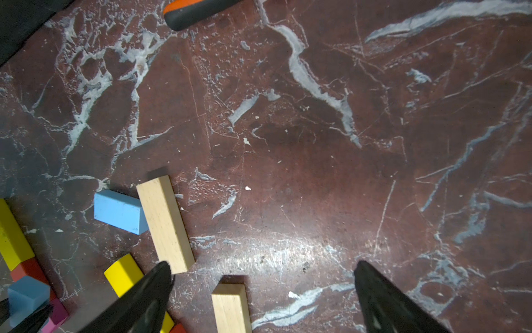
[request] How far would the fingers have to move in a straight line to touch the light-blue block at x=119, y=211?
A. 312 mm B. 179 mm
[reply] B. 179 mm
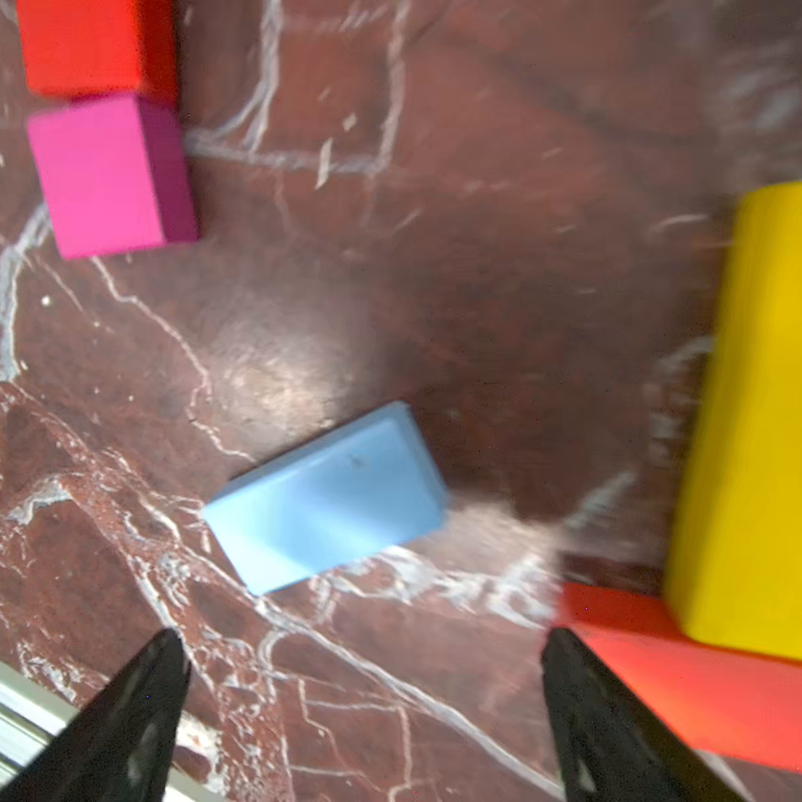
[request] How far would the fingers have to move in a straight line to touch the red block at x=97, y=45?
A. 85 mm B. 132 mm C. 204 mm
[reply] B. 132 mm
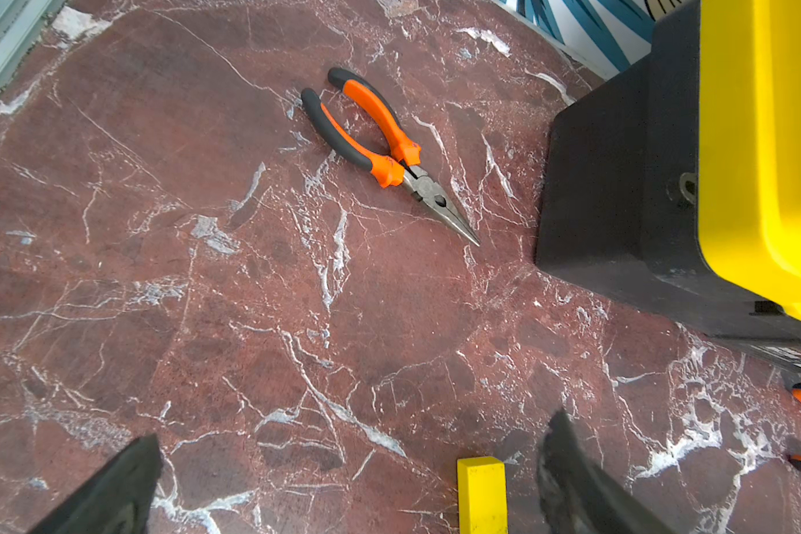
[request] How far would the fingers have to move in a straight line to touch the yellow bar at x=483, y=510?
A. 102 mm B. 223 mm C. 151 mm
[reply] B. 223 mm
